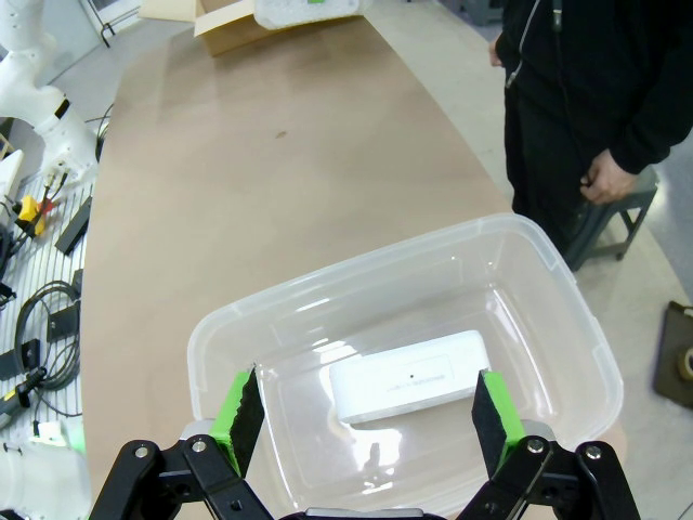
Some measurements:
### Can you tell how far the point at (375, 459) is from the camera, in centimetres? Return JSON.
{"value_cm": 34.3}

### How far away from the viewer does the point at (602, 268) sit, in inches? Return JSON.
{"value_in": 52.3}

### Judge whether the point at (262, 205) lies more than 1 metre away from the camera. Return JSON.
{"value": false}

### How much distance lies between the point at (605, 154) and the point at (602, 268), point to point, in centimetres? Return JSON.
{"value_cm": 99.8}

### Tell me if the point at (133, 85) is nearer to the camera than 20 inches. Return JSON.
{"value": false}

